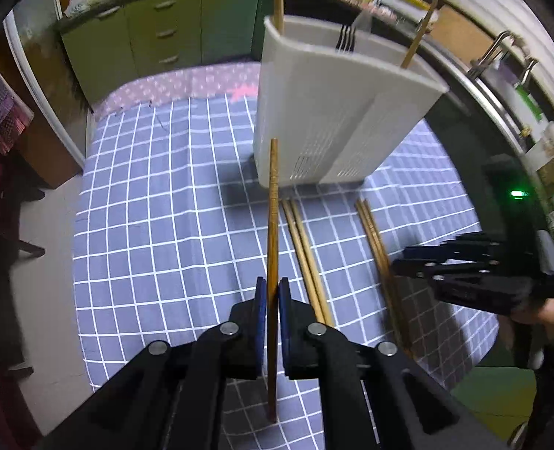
pixel [445, 153] distance from lens (mm) ... 335
spatial distance pixel [199, 116] to pixel [382, 146] (mm) ... 222
pixel [397, 224] distance from lens (mm) ... 247
pixel [199, 116] depth value (mm) ... 258
less depth (pixel [382, 146] vs pixel [325, 338]) ... pixel [325, 338]
pixel [376, 72] camera distance (mm) ... 105
lens-to-pixel [179, 150] distance (mm) ... 235
